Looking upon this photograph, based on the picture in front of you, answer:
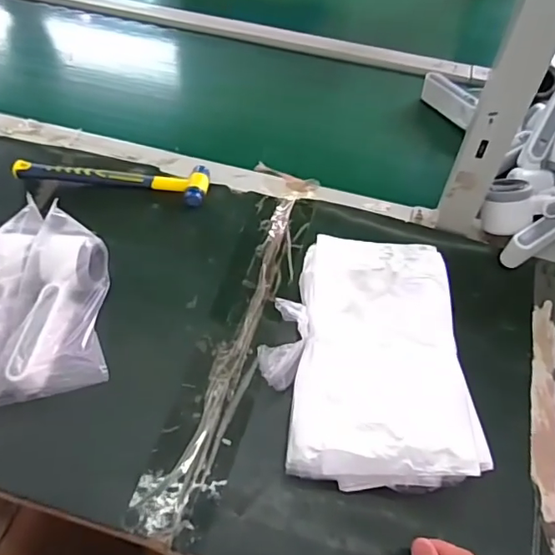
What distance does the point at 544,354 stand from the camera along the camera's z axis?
54.5 centimetres

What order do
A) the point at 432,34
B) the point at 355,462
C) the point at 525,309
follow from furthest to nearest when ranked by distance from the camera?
1. the point at 432,34
2. the point at 525,309
3. the point at 355,462

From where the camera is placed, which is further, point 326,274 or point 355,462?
point 326,274

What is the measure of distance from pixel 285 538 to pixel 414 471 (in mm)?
124

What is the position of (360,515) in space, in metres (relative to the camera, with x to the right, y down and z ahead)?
(0.073, 0.207, 0.459)

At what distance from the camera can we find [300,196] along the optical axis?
659 mm

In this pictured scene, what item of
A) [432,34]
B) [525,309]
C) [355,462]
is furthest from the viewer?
[432,34]

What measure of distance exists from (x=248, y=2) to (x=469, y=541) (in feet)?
6.780

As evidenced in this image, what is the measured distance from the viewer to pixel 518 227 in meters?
0.604

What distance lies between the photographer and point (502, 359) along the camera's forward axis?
54.9cm

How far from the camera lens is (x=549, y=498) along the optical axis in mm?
470

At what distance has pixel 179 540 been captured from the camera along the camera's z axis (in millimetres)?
448

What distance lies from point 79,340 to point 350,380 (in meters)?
0.269

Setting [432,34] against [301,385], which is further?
[432,34]

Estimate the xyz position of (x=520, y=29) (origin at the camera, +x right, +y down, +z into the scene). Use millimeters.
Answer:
(201, -205, 416)

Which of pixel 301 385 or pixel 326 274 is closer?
pixel 301 385

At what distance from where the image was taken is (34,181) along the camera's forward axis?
2.192 ft

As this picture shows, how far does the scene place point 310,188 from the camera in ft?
2.195

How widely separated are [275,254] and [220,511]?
0.276m

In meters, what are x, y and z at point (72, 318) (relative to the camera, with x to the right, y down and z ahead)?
(-0.214, 0.042, 0.549)

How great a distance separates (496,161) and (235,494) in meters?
0.406

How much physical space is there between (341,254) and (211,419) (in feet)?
0.683

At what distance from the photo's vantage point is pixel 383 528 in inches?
17.96
